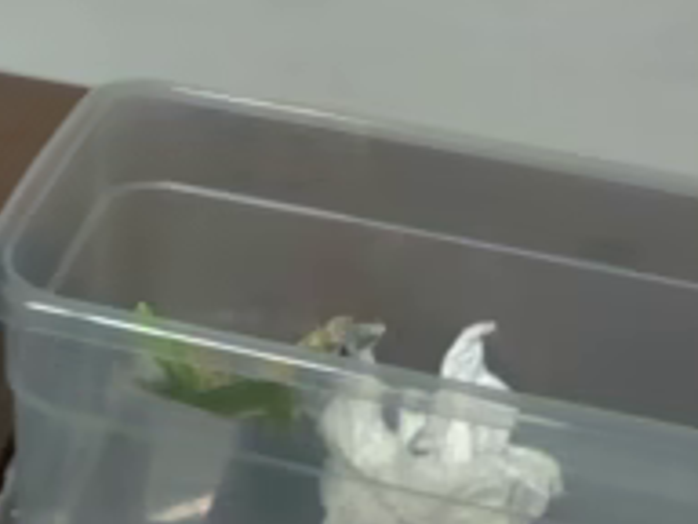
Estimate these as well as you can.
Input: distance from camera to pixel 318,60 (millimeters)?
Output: 602 mm
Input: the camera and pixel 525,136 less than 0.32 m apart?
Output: No
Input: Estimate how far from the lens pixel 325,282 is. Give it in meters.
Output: 0.383 m
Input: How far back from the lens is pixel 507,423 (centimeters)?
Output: 26.3 cm
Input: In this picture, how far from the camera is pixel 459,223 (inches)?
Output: 14.9 in
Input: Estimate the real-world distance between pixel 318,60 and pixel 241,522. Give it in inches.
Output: 13.9 in
